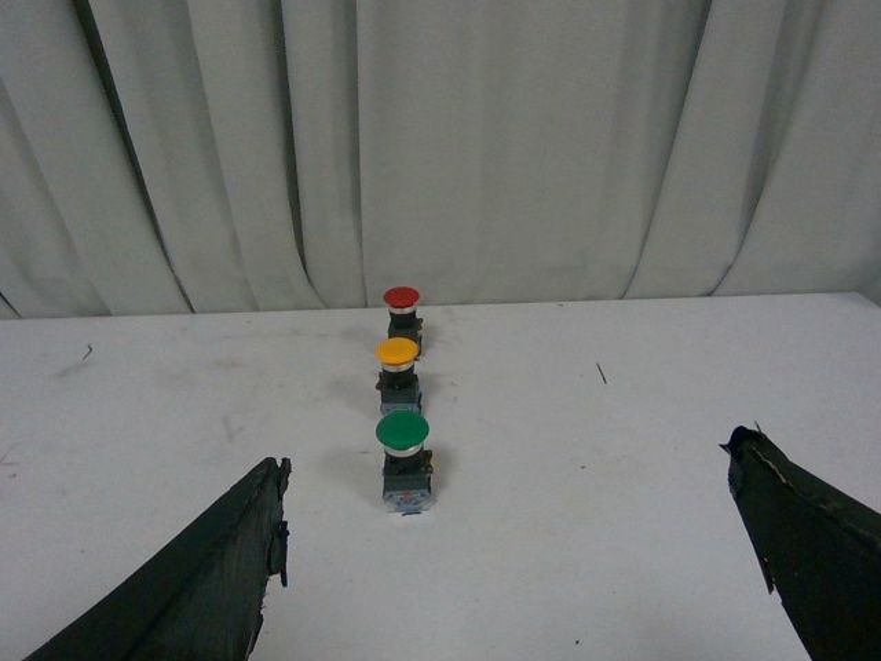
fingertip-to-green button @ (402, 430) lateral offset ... left 1.4 inches
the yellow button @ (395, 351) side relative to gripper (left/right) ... left
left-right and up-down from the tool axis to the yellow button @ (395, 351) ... left 2.0 inches and down 7.3 inches
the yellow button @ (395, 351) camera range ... 19.1 inches
